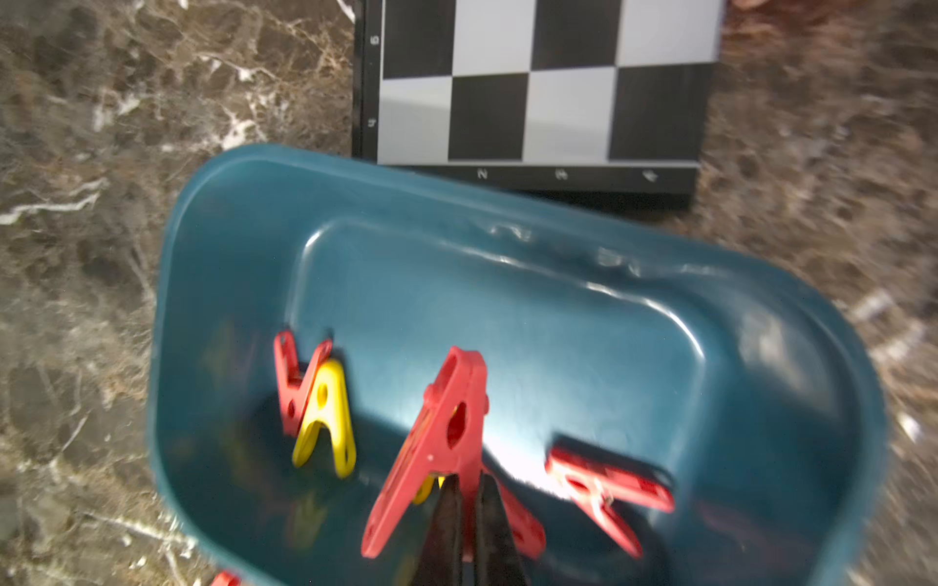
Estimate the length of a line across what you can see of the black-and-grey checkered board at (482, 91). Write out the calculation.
Real size ≈ 13.9 cm
Edges: (356, 89), (707, 96)
Size in pixels = sqrt((707 - 356)^2 + (96 - 89)^2) = 351 px
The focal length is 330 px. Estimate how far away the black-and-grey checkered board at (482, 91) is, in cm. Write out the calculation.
Distance from the camera = focal length * real size / size in pixels = 330 * 13.9 / 351 = 13.1 cm
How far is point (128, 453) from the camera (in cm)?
24.9
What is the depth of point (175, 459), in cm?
15.2
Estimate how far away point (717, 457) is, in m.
0.141
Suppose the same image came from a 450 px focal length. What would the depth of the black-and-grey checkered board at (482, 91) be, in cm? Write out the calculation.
Distance from the camera = focal length * real size / size in pixels = 450 * 13.9 / 351 = 17.8 cm
